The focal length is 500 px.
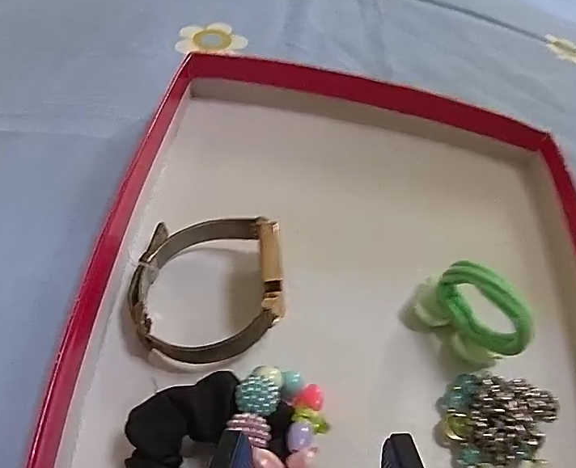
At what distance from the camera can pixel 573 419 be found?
6.93 inches

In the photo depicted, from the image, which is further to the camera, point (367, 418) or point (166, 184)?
point (166, 184)

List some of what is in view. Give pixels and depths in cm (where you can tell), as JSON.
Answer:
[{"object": "blue sheet", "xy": [380, 0], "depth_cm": 37.8}, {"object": "green hair tie", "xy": [480, 315]}, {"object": "watch", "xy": [209, 293], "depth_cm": 19.3}, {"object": "chain-and-bead necklace", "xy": [505, 444]}, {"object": "colourful bead bracelet", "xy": [277, 427]}, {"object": "black scrunchie", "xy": [170, 436], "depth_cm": 13.6}]

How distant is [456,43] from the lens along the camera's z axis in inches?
14.00

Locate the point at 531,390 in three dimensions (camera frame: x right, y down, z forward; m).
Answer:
(0.098, 0.060, 0.175)

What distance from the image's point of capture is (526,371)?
0.622 ft

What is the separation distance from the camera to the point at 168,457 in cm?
13.4

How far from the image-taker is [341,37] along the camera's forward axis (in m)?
0.330

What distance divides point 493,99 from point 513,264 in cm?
14.5

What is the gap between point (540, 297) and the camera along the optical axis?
0.710 feet

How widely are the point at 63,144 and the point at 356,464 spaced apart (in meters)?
0.205

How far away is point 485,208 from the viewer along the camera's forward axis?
248mm

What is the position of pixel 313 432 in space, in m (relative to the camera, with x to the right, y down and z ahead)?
(0.008, 0.062, 0.148)

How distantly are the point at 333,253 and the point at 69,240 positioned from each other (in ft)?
0.376

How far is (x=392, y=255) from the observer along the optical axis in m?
0.219

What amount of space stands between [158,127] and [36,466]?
0.151 meters

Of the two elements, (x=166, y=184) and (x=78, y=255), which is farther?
(x=166, y=184)

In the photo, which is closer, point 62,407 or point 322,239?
point 62,407
